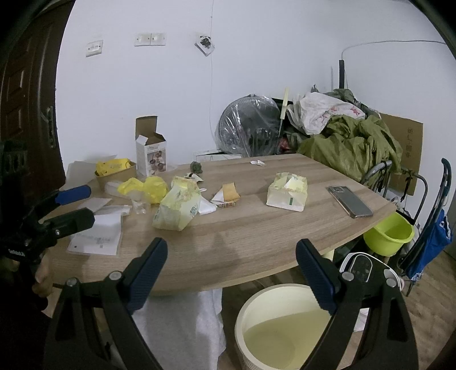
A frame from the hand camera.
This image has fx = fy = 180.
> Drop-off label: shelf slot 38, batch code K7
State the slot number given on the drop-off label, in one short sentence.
The drop-off label gives slot 38.
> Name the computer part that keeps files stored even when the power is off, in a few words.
The hard drive or SSD
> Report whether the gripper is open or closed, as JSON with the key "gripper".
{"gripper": "open"}
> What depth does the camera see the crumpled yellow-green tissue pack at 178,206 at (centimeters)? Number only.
33.5
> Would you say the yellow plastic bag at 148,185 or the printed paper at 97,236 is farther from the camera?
yellow plastic bag
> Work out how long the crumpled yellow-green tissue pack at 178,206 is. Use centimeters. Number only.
11.9
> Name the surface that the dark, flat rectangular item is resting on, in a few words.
On the table
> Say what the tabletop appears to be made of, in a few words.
Wood or wood-look board
